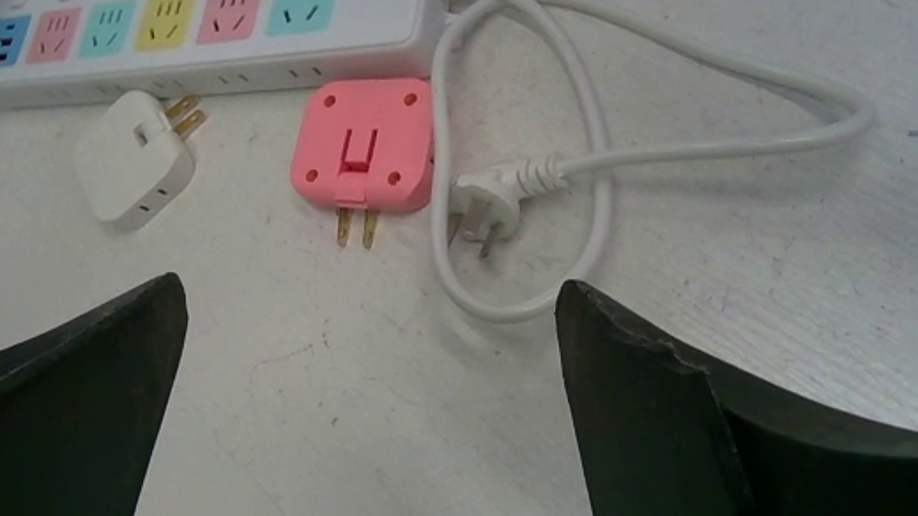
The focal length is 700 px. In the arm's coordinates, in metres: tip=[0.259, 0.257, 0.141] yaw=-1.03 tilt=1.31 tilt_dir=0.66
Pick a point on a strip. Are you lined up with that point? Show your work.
Strip: at (213, 6)
Where the gripper would land, going straight down: (517, 385)
Gap right in the image ~ -0.131 m
Gap up in the image ~ 0.186 m
Image right, in the arm's axes = (cos(yaw), sin(yaw)) = (cos(-1.03), sin(-1.03)) = (0.515, -0.857)
Image up, in the arm's axes = (-sin(yaw), cos(yaw)) = (0.857, 0.515)
Move = gap right * image right + gap up * image up = -0.131 * (0.515, -0.857) + 0.186 * (0.857, 0.515) = (0.092, 0.208) m
New position = tip + move = (0.259, 0.257) + (0.092, 0.208) = (0.351, 0.465) m
Length of the move = sqrt(0.092**2 + 0.208**2) = 0.227 m
Lined up (within 0.02 m)? 0.227 >= 0.02, so no
